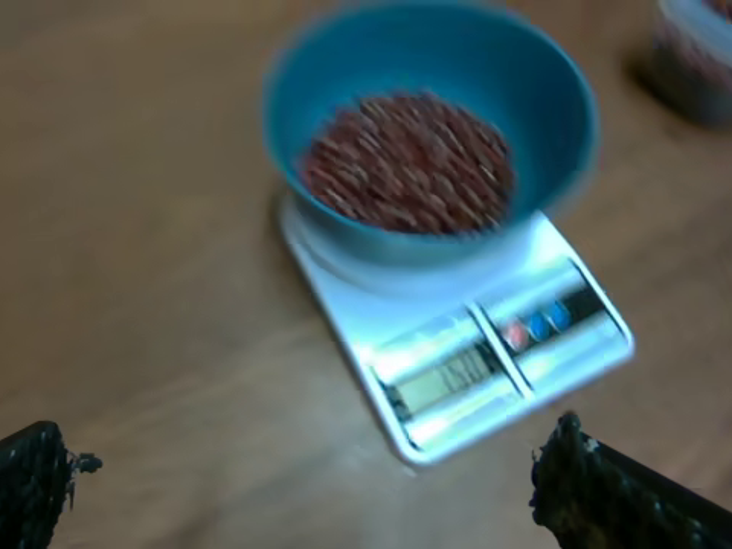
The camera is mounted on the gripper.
the scale at pixel (475, 336) lateral side relative to the gripper - right
wrist cam up-down from the gripper axis to the bowl at pixel (461, 51) - up 6.3 cm
L/R offset from the gripper to the bowl at pixel (461, 51) - right 9.0 cm
